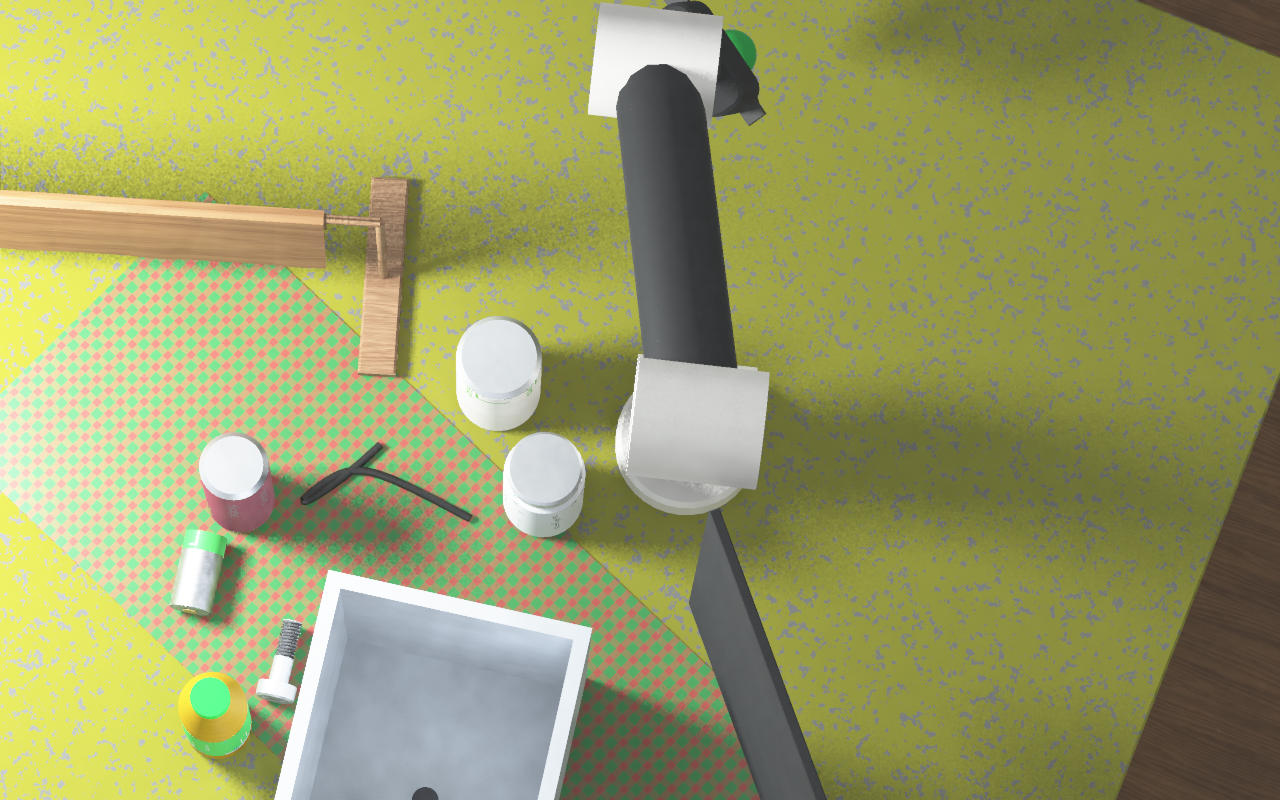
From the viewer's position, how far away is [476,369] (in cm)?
410.3

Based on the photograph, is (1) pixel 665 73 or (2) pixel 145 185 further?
(2) pixel 145 185

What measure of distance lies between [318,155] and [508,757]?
50.8 centimetres

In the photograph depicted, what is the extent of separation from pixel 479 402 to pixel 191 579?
263 mm

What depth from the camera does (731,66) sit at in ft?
13.440

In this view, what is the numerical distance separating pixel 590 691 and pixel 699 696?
0.085m

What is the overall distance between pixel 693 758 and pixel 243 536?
39.3 cm

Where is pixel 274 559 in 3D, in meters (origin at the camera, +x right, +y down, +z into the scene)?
(-0.286, 0.125, 4.189)

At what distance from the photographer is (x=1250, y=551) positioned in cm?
503.8

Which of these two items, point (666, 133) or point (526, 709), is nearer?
point (666, 133)

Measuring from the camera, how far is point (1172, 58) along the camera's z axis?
4.302m

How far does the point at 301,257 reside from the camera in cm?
414.6

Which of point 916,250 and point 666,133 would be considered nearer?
point 666,133

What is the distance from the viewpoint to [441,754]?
13.635ft

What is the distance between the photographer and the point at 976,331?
4247mm

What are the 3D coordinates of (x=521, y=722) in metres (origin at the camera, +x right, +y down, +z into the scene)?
(-0.092, 0.251, 4.163)

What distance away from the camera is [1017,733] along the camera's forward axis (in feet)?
13.706

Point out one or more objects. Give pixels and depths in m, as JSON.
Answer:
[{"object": "bolt", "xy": [281, 667], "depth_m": 4.147}]
